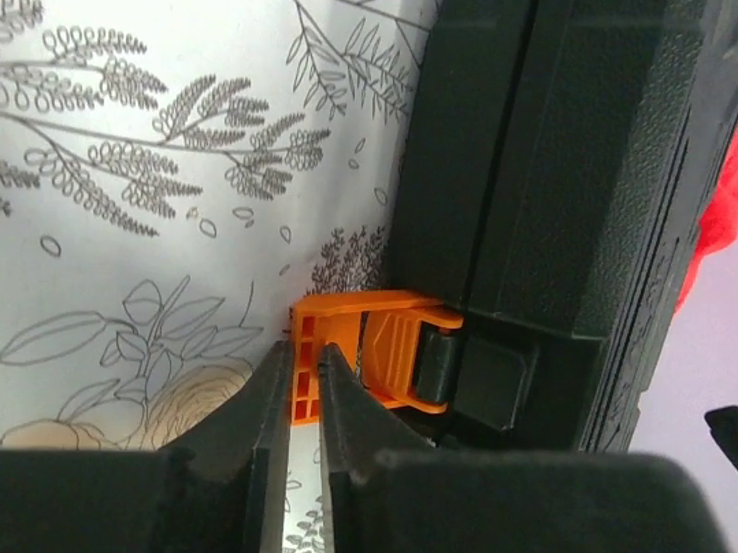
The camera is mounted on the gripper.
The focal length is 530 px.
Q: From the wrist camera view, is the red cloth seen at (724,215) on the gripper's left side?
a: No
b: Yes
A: a: No
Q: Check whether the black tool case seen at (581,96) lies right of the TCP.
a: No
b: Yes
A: b: Yes
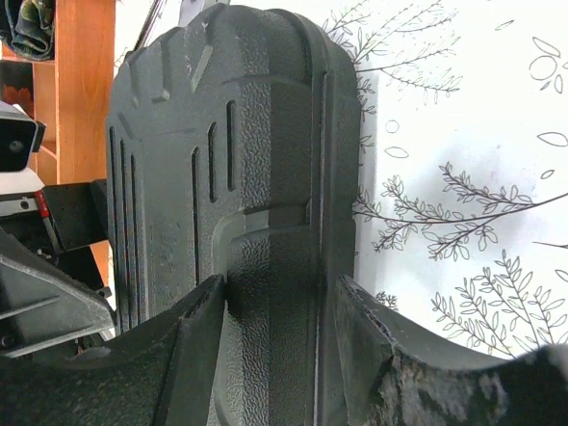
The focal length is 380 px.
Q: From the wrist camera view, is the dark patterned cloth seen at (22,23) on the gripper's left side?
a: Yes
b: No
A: a: Yes
